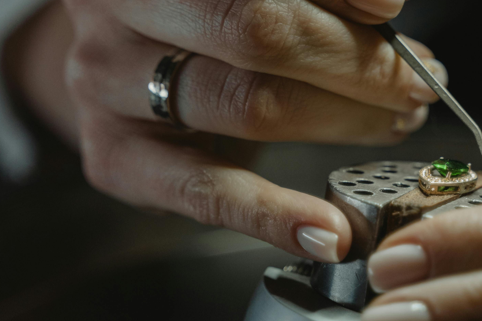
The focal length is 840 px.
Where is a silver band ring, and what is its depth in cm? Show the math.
Position in the image: (167, 84)
Opposite edges: (160, 120), (173, 47)
Span in pixels = sqrt((173 - 160)^2 + (120 - 47)^2) = 74 px
Actual span: about 2.0 cm
Distance from the camera = focal length * actual span / span in pixels = 840 * 2.0 / 74 = 22.7 cm
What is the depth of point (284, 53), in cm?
20.4
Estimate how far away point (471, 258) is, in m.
0.151
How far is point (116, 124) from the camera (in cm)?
25.4
